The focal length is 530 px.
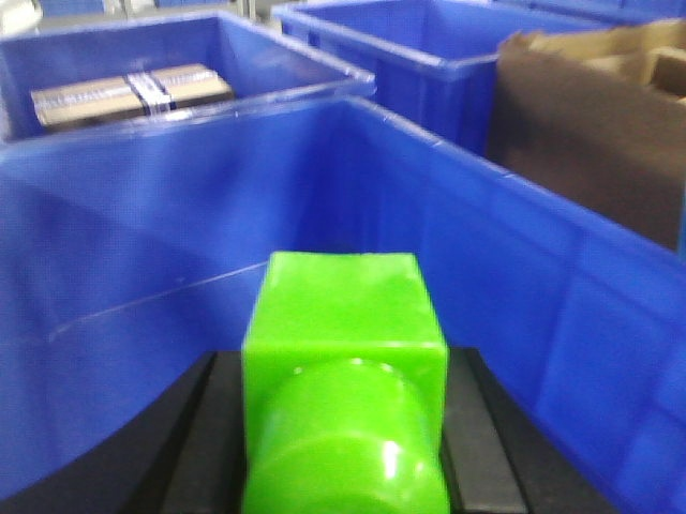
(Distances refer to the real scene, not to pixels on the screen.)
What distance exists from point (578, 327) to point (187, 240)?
1.081 ft

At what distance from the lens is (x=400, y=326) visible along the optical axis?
0.09 metres

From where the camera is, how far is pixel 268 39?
0.69m

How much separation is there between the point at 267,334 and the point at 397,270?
0.03m

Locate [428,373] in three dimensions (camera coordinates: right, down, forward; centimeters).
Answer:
(1.6, 2.3, 8.7)

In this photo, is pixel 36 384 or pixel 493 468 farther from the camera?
pixel 36 384

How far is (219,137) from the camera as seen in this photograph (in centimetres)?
45.6

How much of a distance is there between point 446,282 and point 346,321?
1.094 feet

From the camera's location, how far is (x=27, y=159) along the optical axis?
0.39 meters

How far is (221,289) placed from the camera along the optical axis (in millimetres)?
498

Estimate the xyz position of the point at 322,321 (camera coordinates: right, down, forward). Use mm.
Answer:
(-1, 16, 93)

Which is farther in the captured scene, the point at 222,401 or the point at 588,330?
the point at 588,330

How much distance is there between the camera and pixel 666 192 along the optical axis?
41.9 centimetres

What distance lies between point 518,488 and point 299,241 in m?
0.47

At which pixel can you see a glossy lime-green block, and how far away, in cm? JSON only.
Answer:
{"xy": [343, 322], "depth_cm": 9.3}

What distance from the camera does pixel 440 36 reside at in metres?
0.94

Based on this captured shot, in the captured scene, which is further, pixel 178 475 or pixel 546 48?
pixel 546 48

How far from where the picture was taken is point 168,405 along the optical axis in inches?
3.56
